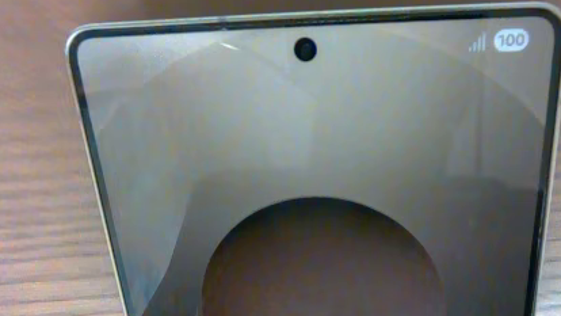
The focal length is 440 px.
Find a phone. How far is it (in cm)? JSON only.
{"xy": [321, 144], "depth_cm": 7.5}
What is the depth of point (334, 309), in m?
0.087
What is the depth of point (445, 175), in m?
0.076
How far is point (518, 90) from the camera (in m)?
0.071
